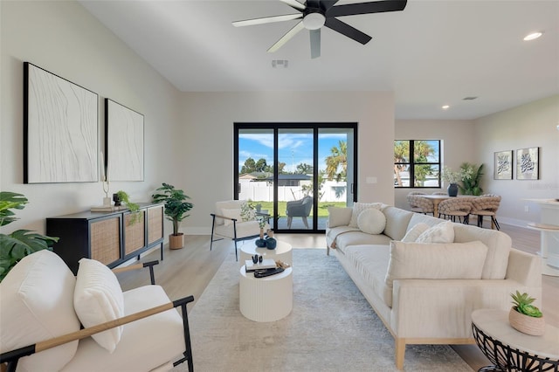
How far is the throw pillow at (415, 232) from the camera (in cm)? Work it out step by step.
Edge pixels: (424, 223), (405, 242)
Actual size ≈ 23.8 cm
Apparent size = sqrt((424 - 405)^2 + (242 - 223)^2) = 27 px
Focal length ≈ 250 px
Depth = focal length * actual size / apparent size = 250 * 23.8 / 27 = 220.4 cm
